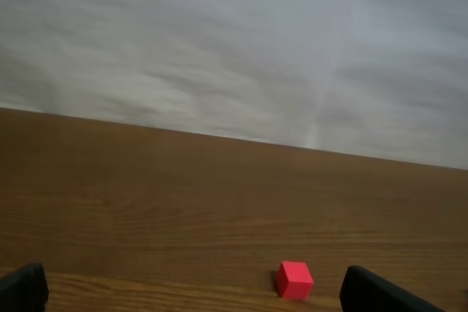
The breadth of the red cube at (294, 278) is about four centimetres.
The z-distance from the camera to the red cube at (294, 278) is thirty centimetres.
